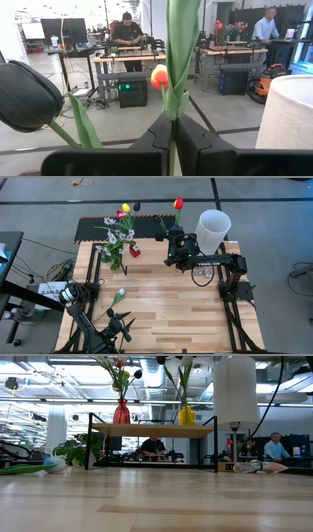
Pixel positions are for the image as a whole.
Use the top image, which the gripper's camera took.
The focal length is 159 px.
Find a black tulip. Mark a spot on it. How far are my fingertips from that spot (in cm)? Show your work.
Where the fingertips would meet: at (172, 115), depth: about 10.9 cm
Black tulip: at (27, 95), depth: about 9.2 cm
Forward = object depth - fingertip depth = 9.2 - 10.9 = -1.7 cm
Right of the fingertips: about -8.6 cm
Down from the fingertips: about -1.4 cm
Distance = sqrt(forward^2 + right^2 + down^2) = sqrt((-1.7)^2 + (-8.6)^2 + (-1.4)^2) = 8.9 cm
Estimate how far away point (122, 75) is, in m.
2.75
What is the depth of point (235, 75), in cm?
301.9
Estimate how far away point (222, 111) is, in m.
2.60
